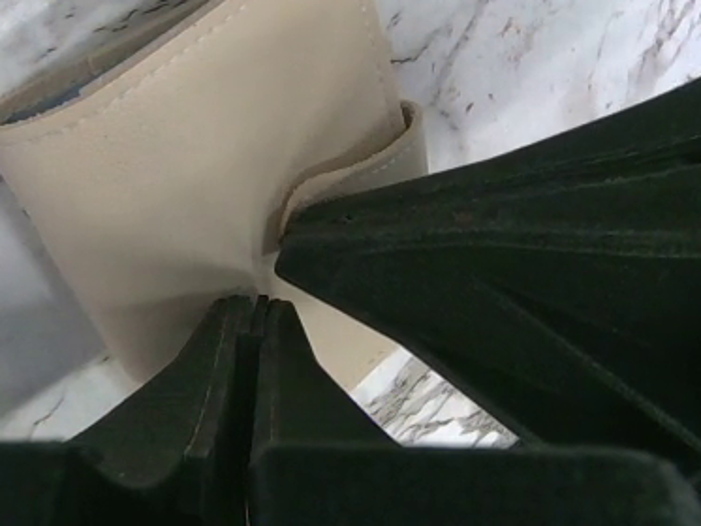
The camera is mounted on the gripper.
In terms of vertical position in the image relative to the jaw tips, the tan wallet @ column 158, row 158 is further up.
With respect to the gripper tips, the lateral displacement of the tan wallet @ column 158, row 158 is 14 mm left.
